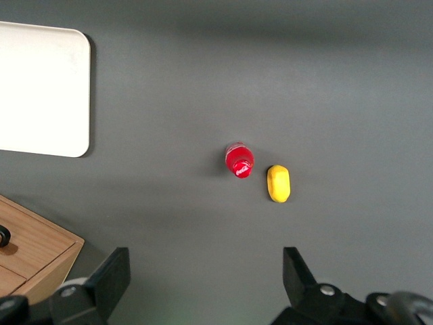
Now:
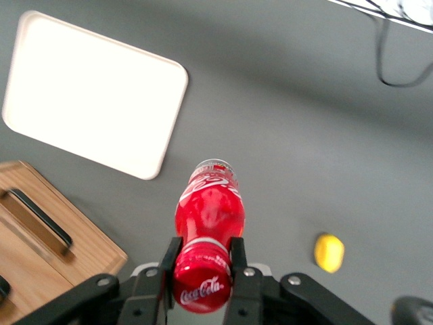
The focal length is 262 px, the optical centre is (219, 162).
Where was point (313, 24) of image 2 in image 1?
out of view
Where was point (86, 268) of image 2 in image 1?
[33, 256]
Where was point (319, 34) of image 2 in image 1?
out of view
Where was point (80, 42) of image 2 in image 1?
out of view
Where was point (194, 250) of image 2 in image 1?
moved
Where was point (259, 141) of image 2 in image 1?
[180, 89]
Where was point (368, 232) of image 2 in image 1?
[314, 154]
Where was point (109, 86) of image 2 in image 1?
[16, 72]
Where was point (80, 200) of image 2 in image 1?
[22, 196]
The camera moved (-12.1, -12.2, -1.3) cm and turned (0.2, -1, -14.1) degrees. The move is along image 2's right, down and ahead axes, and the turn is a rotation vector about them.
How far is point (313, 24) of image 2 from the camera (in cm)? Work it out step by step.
In image 1: out of view, so can't triangulate
Depth by eye ~ 52.9 cm
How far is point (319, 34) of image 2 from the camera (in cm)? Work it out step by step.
In image 1: out of view, so can't triangulate
Depth by eye ~ 53.1 cm
